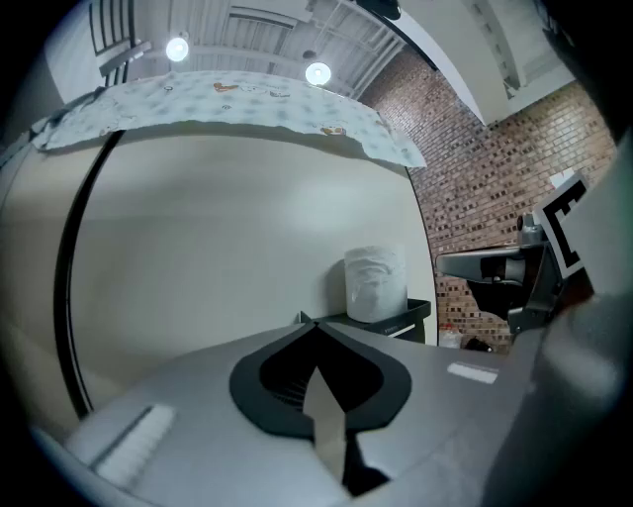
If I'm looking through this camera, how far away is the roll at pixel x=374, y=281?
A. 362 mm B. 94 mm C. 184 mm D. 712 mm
C

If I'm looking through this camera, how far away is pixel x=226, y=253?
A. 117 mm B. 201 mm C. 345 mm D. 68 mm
B

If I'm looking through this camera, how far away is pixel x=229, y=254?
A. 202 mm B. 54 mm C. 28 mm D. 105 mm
A

